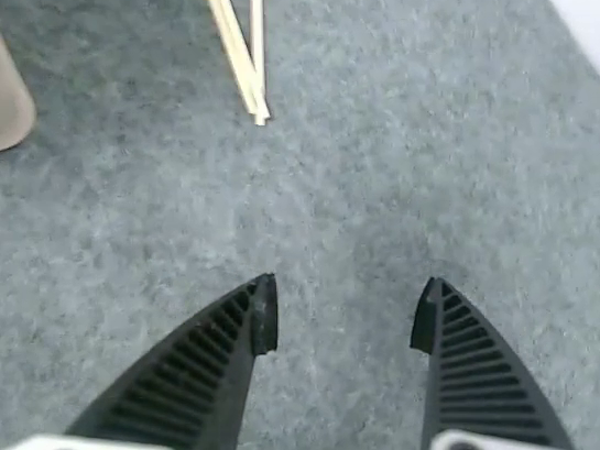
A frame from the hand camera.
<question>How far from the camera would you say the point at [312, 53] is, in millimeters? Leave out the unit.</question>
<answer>310</answer>
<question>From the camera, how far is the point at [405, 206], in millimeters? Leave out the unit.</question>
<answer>330</answer>
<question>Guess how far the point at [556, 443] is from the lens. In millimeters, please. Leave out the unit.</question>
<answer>80</answer>
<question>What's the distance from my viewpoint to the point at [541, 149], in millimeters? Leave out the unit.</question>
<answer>373</answer>
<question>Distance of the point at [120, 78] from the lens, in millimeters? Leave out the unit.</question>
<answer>273</answer>
